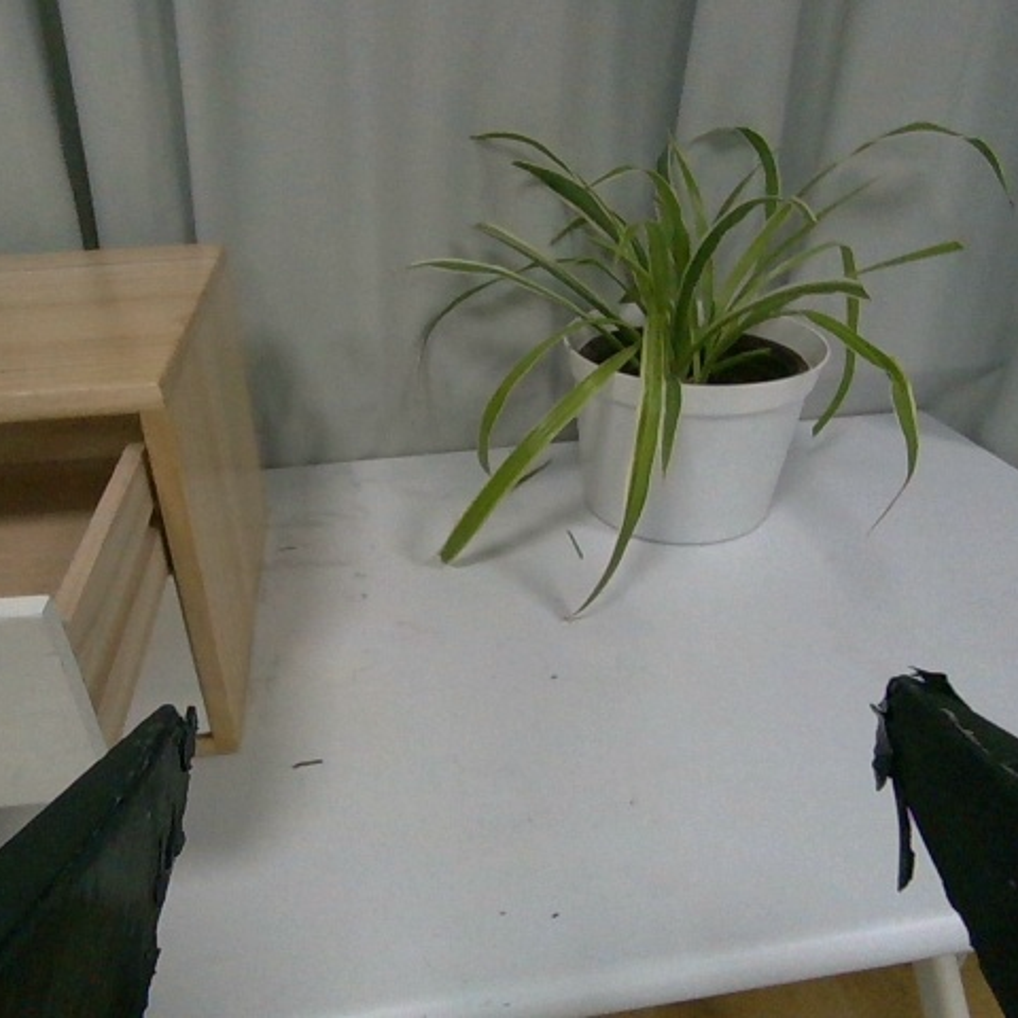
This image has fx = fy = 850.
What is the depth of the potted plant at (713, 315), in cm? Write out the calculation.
Physical span ≈ 29.3 cm
Endpoints: (709, 135), (719, 540)
Span in pixels = √((719 − 709)² + (540 − 135)²) = 405 px
Depth = focal length × physical span / span in pixels = 850 × 29.3 / 405 = 61.5 cm
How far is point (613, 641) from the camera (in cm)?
52.6
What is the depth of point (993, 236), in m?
0.680
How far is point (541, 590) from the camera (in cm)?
57.4
